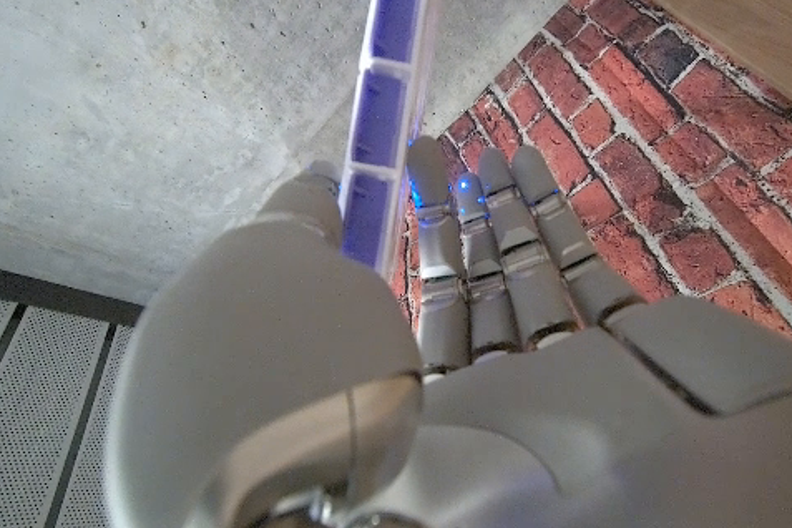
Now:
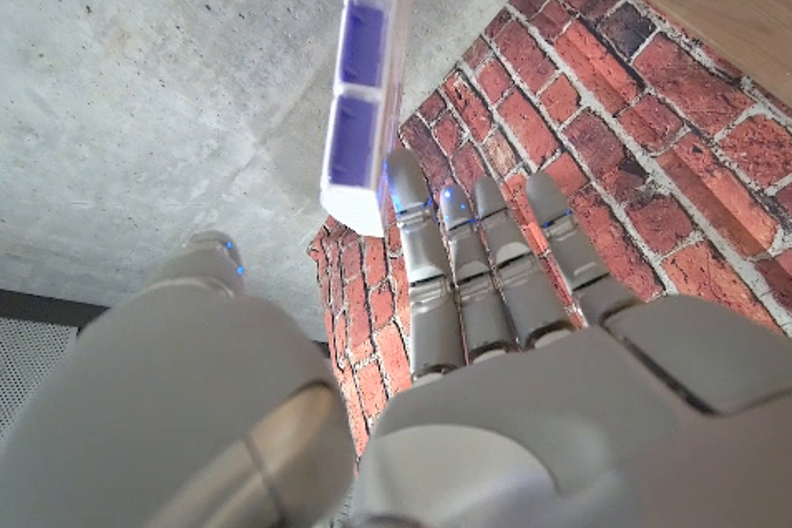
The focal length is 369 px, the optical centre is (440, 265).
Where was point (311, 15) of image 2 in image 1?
[348, 35]
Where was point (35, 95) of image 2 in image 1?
[90, 102]
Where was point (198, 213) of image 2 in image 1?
[229, 220]
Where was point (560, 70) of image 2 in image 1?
[594, 95]
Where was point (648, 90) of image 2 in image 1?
[688, 118]
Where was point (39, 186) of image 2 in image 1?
[86, 186]
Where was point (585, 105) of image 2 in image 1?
[619, 131]
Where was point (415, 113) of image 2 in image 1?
[444, 133]
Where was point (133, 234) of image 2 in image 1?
[168, 237]
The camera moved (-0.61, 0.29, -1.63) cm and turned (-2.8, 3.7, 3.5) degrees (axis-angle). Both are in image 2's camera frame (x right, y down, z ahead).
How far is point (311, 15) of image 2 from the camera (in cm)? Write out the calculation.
In image 1: (348, 35)
Lens distortion: small, but non-square pixels can throw off triangulation
Depth by eye ≈ 75.7 cm
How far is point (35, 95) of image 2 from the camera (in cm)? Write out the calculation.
In image 1: (90, 102)
Lens distortion: small, but non-square pixels can throw off triangulation
Depth by eye ≈ 70.6 cm
